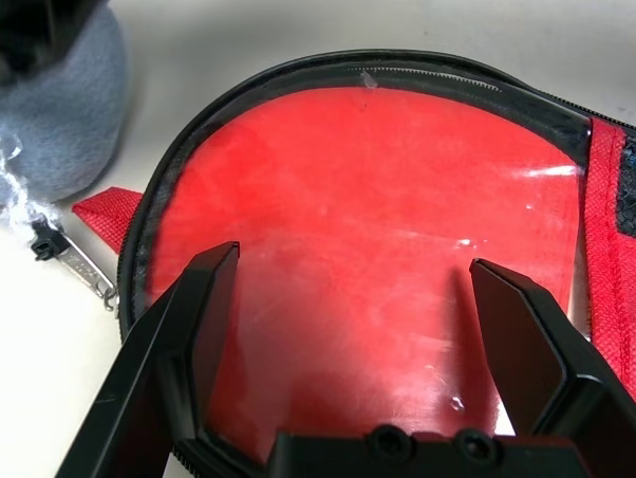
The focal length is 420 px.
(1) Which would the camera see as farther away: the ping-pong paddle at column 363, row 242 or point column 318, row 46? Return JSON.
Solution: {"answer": "point column 318, row 46"}
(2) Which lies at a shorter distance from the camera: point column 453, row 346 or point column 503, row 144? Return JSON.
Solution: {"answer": "point column 453, row 346"}
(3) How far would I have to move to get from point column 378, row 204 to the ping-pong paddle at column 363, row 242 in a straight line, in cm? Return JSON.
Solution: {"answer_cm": 1.5}
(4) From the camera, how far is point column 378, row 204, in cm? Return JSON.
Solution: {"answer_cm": 15.1}
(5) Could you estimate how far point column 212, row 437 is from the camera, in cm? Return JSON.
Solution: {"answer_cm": 12.9}
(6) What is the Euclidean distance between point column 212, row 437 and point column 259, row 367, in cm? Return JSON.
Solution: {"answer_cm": 2.5}
